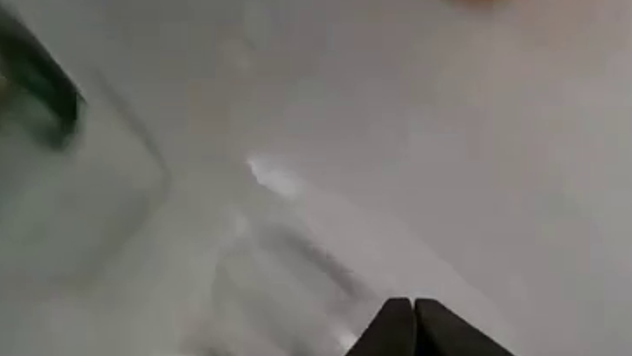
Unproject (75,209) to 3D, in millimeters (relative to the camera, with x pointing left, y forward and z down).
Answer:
(176, 426, 24)

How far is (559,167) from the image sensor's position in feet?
1.006

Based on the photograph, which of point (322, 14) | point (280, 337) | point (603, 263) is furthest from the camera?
point (322, 14)

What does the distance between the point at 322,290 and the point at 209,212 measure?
98 millimetres

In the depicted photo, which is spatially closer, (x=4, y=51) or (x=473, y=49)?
(x=473, y=49)

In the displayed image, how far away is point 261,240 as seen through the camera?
362 millimetres

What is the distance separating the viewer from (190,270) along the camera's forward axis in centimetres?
37.6

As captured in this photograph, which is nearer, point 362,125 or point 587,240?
point 587,240

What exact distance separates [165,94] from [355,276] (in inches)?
7.87

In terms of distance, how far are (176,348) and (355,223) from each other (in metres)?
0.143

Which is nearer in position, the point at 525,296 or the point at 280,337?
the point at 525,296

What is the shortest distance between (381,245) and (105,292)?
20.1cm

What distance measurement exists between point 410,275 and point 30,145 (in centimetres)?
32.1

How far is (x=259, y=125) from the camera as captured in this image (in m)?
0.386

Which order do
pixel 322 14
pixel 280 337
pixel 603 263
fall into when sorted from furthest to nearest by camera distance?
pixel 322 14 → pixel 280 337 → pixel 603 263

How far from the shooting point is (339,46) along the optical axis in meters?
0.379

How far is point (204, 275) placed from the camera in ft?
1.218

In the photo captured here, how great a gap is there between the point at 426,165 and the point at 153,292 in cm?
20.0

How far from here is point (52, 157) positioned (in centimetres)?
44.8

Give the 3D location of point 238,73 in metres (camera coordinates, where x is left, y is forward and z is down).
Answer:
(0.053, 0.405, -0.072)

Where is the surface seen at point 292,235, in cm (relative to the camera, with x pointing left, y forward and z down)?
(1.4, 35.5, 3.7)

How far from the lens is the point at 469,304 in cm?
30.6

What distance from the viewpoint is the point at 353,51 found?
374mm
